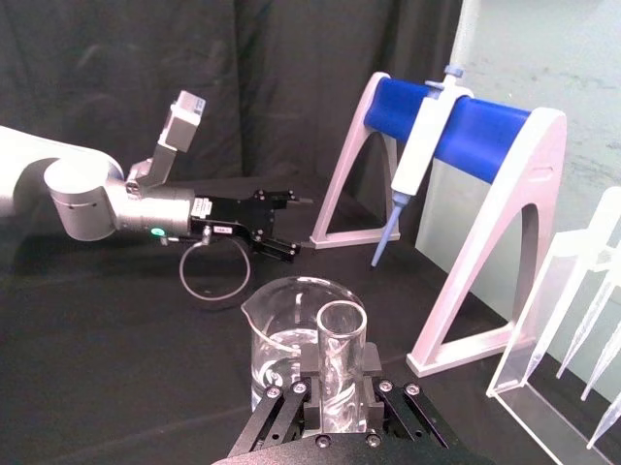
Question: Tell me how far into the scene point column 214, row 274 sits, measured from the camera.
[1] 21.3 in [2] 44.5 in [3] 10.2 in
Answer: 1

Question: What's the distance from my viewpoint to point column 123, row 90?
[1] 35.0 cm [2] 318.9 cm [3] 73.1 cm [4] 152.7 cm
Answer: 3

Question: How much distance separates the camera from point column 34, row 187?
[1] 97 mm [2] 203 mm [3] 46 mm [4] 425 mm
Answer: 4

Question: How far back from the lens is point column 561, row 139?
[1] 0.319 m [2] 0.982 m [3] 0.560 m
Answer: 1

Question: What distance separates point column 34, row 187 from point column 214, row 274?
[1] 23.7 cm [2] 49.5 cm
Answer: 1

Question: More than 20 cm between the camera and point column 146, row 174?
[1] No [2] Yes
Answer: 2

